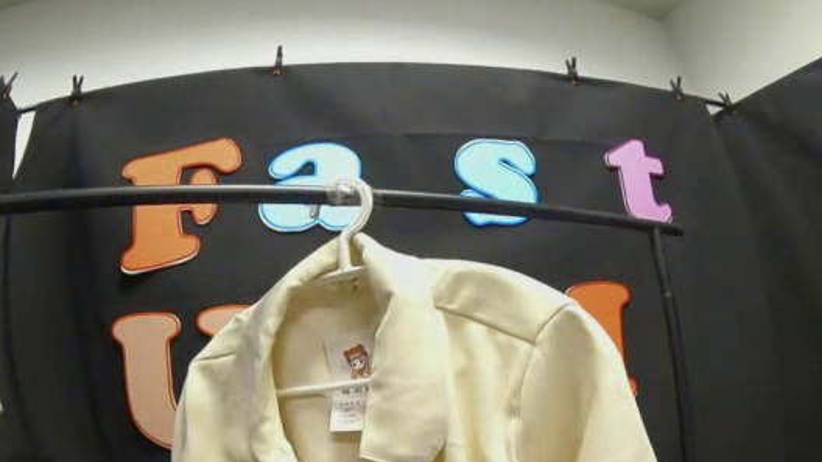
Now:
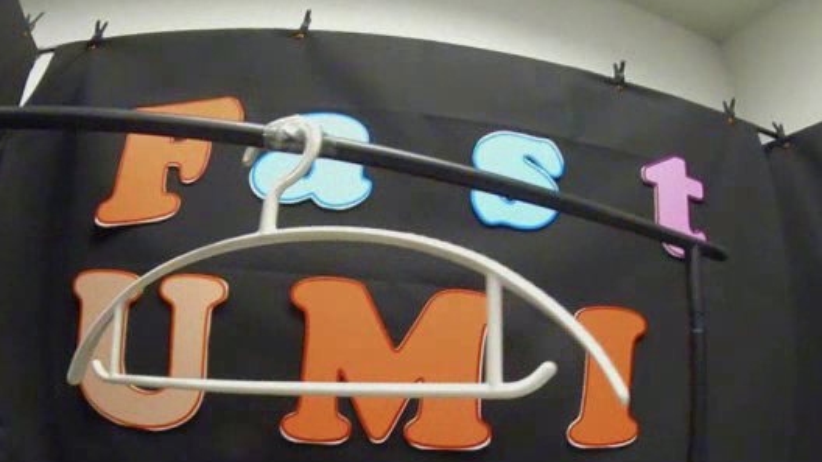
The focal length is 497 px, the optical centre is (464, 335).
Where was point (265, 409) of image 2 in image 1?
hidden
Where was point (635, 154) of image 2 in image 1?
[597, 143]
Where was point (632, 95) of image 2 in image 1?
[587, 88]
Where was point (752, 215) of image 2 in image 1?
[711, 182]
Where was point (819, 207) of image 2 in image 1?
[773, 169]
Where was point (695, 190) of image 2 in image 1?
[655, 167]
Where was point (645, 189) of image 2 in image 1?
[610, 173]
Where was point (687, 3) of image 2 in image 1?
out of view
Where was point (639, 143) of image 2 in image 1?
[599, 132]
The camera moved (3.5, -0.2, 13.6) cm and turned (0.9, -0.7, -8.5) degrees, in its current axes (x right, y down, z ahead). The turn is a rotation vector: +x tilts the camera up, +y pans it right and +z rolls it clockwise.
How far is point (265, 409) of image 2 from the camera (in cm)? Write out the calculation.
In image 1: hidden, so can't triangulate
Depth: about 87.2 cm
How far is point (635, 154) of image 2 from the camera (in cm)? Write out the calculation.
In image 1: (597, 143)
Lens distortion: too large to triangulate
Depth: about 114.3 cm
